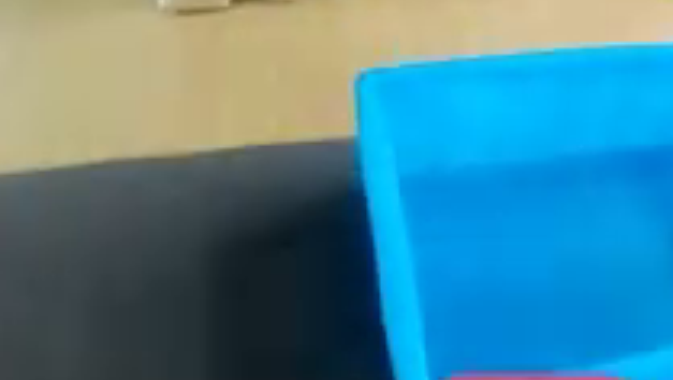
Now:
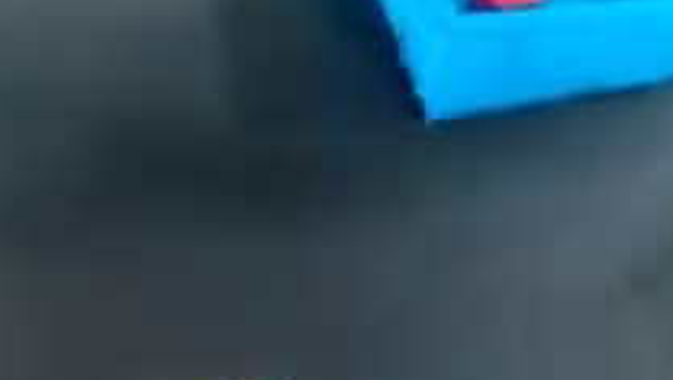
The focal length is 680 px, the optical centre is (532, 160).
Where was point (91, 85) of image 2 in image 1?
[79, 367]
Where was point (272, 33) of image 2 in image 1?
[272, 322]
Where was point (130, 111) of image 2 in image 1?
out of view
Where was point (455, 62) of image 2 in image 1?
out of view
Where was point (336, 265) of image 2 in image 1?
out of view
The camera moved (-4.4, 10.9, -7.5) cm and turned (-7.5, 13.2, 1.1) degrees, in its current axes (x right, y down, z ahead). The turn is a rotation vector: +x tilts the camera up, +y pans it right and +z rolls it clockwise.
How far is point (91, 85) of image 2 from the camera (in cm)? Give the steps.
Match in image 1: (79, 367)
Lens distortion: too large to triangulate
Depth by eye ≈ 28.8 cm
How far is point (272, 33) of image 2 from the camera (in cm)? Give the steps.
Match in image 1: (272, 322)
Lens distortion: too large to triangulate
Depth by eye ≈ 34.0 cm
